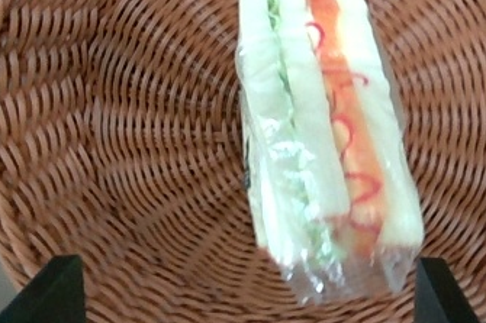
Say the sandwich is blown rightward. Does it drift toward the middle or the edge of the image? the edge
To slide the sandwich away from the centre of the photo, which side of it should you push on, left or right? left
